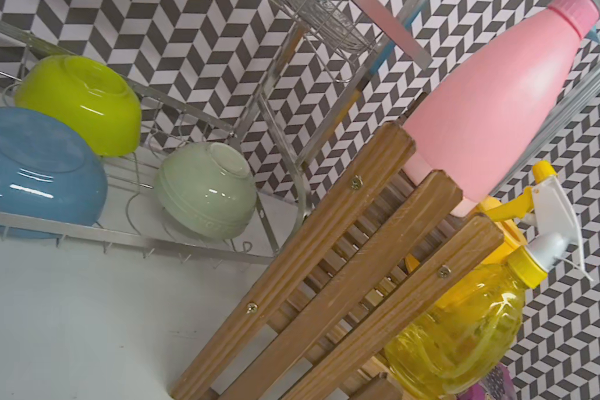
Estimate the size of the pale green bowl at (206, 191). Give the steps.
Physical size ≈ 10.0 cm
Opposite edges: (183, 227), (233, 148)
Size in pixels = √((233 - 183)² + (227 - 148)²) = 93 px
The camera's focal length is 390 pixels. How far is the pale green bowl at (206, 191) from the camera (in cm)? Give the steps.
Distance from the camera = focal length × physical size / size in pixels = 390 × 10.0 / 93 = 41.9 cm
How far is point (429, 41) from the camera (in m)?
0.633
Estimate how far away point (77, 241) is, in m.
0.387
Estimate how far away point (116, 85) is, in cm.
40.8
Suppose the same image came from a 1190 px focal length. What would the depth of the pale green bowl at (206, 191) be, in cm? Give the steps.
Distance from the camera = focal length × physical size / size in pixels = 1190 × 10.0 / 93 = 128.0 cm
